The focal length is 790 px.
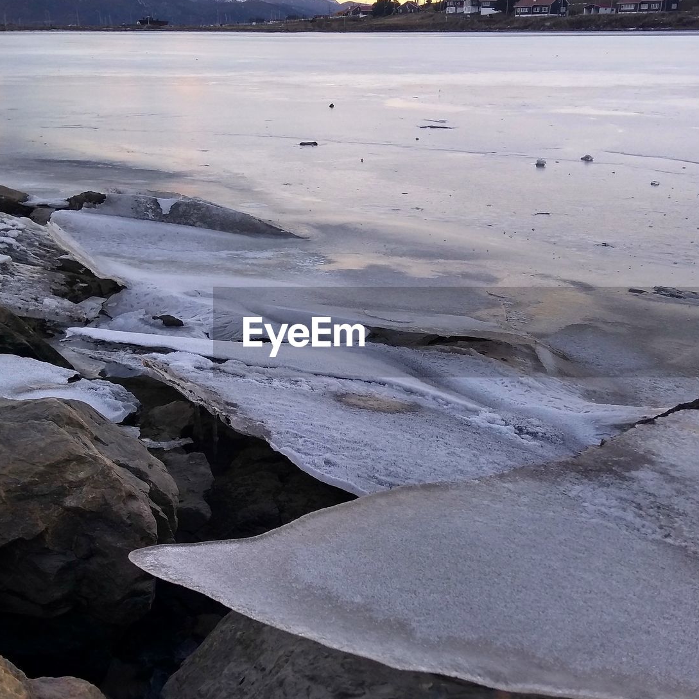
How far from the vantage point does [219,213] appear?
22.8 feet

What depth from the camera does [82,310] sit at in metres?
4.88

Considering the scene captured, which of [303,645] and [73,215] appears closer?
[303,645]

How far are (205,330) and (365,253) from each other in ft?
6.62

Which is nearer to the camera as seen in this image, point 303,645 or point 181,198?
point 303,645

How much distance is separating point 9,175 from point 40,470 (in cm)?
770

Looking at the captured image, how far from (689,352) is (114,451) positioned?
3.28 m

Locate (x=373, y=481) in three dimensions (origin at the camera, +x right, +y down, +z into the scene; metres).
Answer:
(0.08, 0.46, 2.79)

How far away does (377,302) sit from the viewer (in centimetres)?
515

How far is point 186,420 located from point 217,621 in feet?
3.46

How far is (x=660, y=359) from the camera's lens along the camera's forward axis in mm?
4414

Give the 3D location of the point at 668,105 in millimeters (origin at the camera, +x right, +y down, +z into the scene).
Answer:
(6383, -4883, 15855)

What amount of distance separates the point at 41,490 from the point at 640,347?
3.47 meters

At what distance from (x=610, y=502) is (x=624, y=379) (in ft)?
6.08

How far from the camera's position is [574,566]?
82.7 inches

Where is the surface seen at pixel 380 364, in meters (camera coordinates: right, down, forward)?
(0.16, 0.08, 4.08)

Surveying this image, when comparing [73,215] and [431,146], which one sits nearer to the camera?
[73,215]

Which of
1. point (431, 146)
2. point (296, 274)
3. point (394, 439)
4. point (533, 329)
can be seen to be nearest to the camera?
point (394, 439)

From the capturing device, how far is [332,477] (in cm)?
283

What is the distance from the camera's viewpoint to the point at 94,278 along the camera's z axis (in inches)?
208

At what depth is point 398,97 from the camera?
716 inches

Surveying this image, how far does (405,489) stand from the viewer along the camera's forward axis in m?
2.48

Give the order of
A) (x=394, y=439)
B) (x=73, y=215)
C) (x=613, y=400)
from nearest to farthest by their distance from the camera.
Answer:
(x=394, y=439) < (x=613, y=400) < (x=73, y=215)
